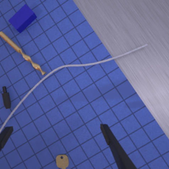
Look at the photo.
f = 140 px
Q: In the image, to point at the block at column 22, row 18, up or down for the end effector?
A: up
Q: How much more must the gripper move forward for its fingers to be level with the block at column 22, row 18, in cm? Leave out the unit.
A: 9.7
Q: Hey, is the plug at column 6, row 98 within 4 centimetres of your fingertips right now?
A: No
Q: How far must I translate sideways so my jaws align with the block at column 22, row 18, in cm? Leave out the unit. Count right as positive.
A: -5.6
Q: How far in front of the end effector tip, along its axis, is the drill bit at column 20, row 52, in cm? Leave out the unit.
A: 8.6
